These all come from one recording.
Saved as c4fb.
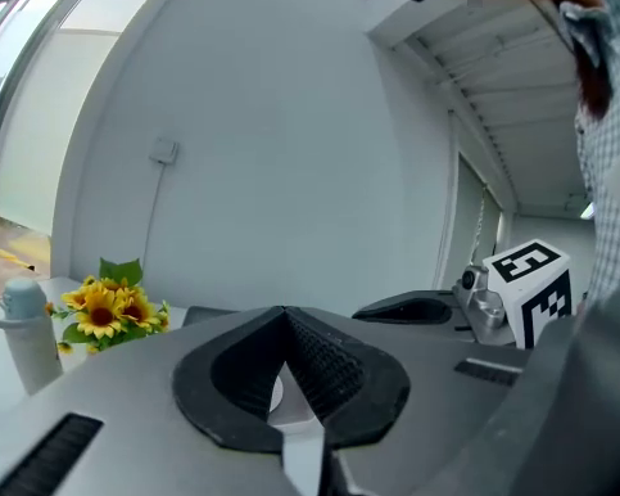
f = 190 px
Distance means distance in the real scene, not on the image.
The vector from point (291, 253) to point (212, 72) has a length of 79.2 cm.
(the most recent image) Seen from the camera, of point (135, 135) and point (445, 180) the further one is point (445, 180).
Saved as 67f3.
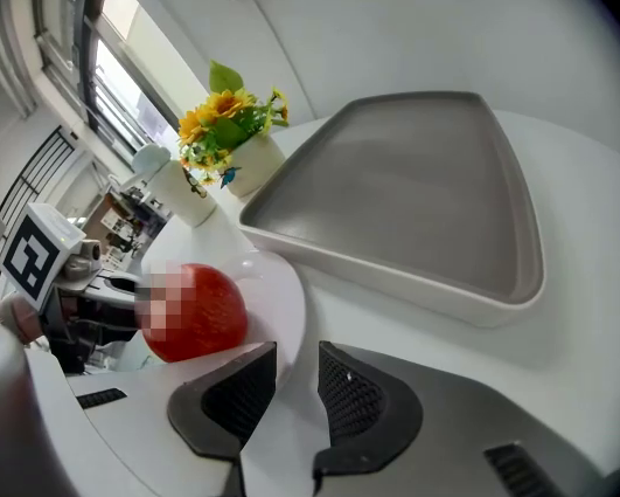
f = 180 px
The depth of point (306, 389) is 10.0 cm.
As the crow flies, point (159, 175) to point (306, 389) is 36.9 cm.
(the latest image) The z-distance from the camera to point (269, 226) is 19.0 cm.
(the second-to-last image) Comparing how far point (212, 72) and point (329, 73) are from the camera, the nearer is point (212, 72).
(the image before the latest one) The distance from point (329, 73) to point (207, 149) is 69.4 cm.
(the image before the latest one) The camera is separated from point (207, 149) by 55.1 cm.
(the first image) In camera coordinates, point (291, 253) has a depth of 80.5 cm.
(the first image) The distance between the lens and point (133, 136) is 41.1 cm.
